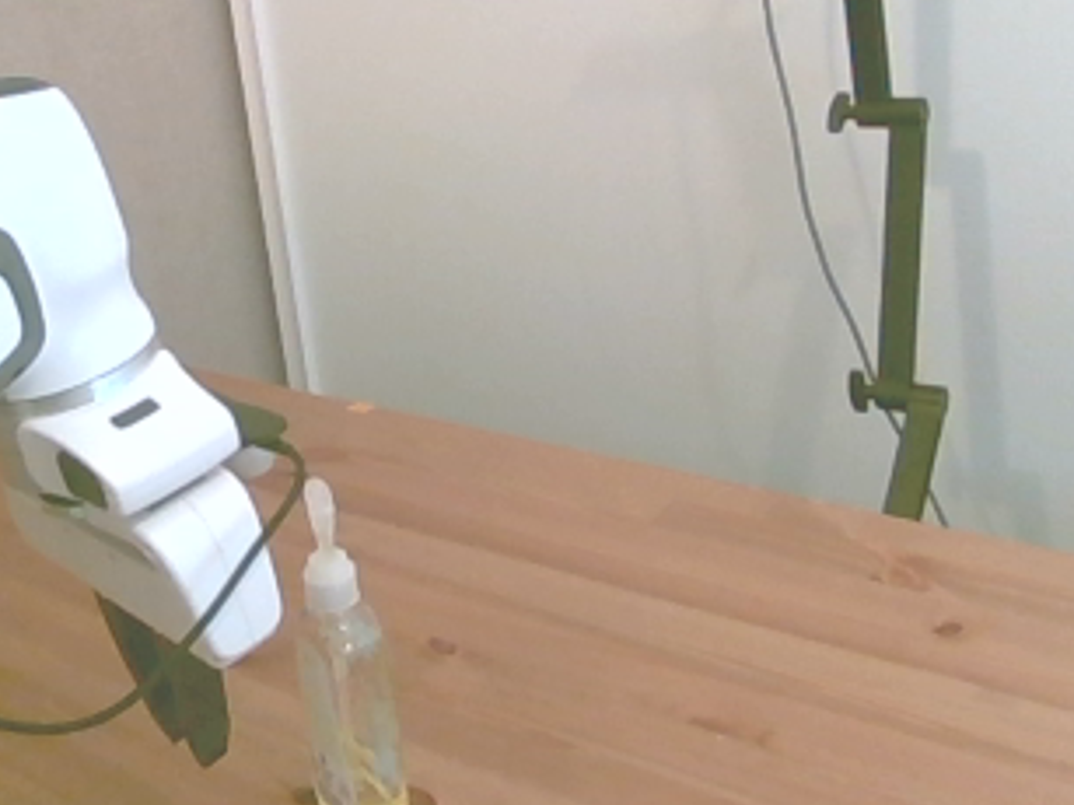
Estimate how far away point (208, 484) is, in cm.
58.5
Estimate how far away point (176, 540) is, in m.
0.568
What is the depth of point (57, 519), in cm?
67.7
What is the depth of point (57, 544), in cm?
69.2
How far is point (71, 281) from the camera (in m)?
0.581
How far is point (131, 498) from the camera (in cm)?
56.1
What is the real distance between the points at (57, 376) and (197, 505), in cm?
8.1
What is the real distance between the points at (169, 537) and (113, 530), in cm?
6.9
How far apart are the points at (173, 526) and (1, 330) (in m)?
0.108
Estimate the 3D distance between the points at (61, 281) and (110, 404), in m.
0.059
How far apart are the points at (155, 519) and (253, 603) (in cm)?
5.7
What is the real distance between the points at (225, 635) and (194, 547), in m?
0.041
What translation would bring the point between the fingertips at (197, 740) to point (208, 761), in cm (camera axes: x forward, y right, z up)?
-2.5, 0.8, 0.0
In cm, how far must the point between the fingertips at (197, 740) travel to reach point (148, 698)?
3.2
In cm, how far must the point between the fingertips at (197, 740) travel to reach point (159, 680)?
3.5
